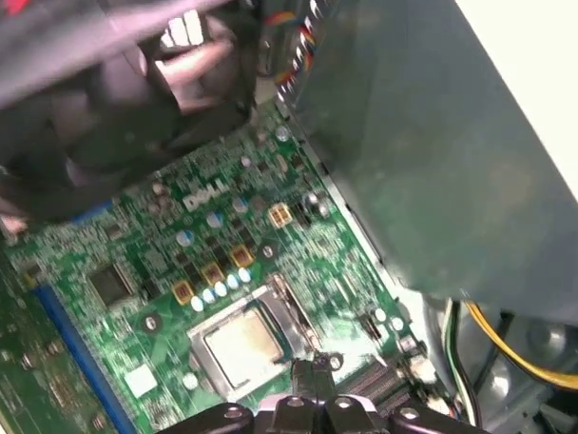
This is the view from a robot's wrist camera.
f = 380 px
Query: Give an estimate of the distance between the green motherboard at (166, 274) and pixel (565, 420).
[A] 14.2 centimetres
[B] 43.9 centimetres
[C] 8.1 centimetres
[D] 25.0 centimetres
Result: D
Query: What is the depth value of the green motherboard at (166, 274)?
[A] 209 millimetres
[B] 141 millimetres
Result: A
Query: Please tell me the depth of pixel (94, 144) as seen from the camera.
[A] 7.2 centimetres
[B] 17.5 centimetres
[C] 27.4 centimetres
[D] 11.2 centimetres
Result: D
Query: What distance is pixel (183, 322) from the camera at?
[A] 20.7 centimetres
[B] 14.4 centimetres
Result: A
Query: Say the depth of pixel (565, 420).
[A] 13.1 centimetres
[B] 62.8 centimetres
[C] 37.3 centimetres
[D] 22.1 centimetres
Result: D
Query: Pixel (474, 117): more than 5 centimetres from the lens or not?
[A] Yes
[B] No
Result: A
